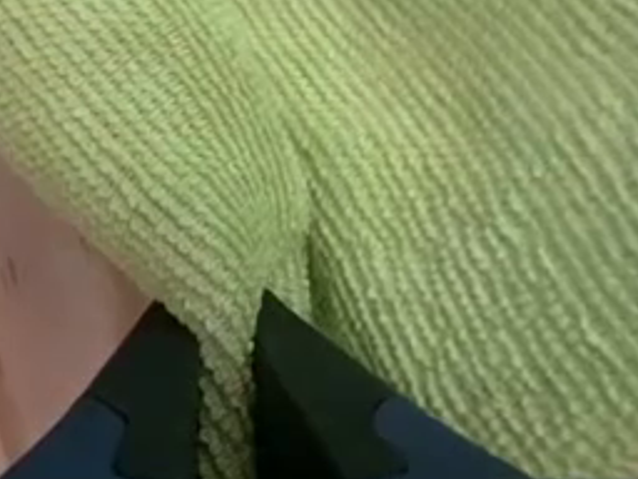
1. checking depth order, the lime towel at (235, 248) or the spot at pixel (180, 477) nearer the camera?
spot at pixel (180, 477)
2. How far is the spot at pixel (213, 330) from where the picture was taken (centimetres)? Digits only.
9.1
3. Check which of the spot at pixel (158, 395) and the spot at pixel (178, 250) is farther from the camera.
spot at pixel (178, 250)
4. Estimate depth: the spot at pixel (255, 101). Use centimetres. Digits only.
11.1
5. what is distance of the spot at pixel (327, 273) to the camera
Use centimetres. Digits only.
10.9
6. Estimate the real-world distance between the spot at pixel (442, 338) and the lime towel at (235, 248). Use centimetres. Digits only.
2.7
7. the depth at the spot at pixel (442, 338) (centimetres)? Digits only.
10.2
